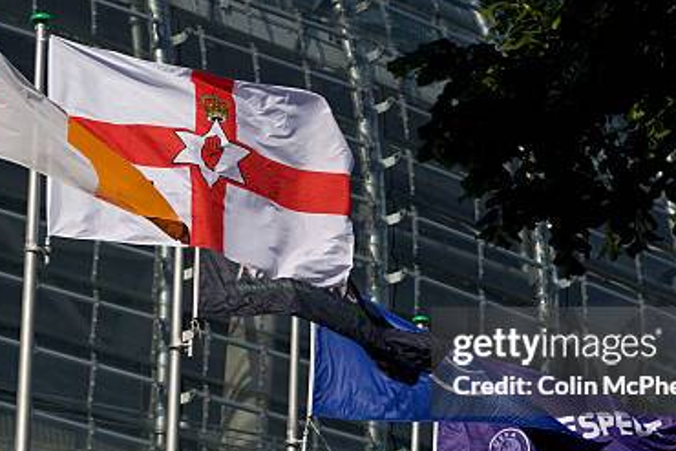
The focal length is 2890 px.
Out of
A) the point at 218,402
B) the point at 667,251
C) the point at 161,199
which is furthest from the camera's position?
the point at 667,251

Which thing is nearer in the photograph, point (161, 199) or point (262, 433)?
point (161, 199)

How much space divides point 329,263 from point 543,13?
5369 millimetres

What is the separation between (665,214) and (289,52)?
1295 centimetres

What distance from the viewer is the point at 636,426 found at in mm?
40437

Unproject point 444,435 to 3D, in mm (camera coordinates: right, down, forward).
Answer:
(1553, 3053, 41961)

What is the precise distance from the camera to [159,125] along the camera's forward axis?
30.3 m

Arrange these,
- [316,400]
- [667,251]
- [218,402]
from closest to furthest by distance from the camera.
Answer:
[316,400] < [218,402] < [667,251]

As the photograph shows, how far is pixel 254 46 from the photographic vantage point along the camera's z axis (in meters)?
54.4

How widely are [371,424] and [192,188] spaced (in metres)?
23.1

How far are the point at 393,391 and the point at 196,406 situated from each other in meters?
12.1

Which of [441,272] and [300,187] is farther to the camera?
[441,272]

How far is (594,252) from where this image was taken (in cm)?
6157

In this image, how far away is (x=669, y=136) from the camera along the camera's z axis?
83.5ft

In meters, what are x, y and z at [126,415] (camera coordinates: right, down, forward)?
(-3.56, 3.21, 48.70)

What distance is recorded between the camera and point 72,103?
97.5 feet

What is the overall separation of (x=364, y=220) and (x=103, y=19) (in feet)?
21.3

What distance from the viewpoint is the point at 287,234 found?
30.8m

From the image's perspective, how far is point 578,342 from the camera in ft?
163

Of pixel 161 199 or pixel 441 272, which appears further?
pixel 441 272

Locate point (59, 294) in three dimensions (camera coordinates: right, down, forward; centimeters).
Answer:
(-468, 117, 4855)

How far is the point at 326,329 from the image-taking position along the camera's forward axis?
3749cm

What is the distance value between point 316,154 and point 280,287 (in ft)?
5.71
